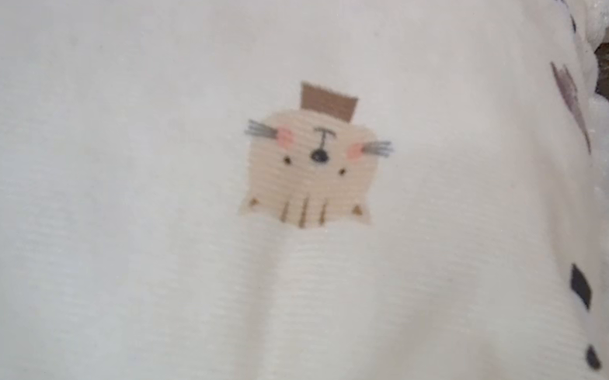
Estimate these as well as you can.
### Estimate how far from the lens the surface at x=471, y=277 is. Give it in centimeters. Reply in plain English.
The surface at x=471, y=277 has a depth from the camera of 9.7 cm.

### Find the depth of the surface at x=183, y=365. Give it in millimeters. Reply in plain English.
The depth of the surface at x=183, y=365 is 86 mm.

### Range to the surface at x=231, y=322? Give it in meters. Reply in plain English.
Along the camera's viewing axis, the surface at x=231, y=322 is 0.090 m out.

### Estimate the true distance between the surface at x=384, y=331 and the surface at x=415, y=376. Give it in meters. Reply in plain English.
A straight line from the surface at x=384, y=331 to the surface at x=415, y=376 would be 0.009 m long.

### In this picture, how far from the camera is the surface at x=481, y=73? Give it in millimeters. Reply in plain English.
The camera sees the surface at x=481, y=73 at a depth of 131 mm.

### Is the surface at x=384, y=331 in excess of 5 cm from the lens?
yes

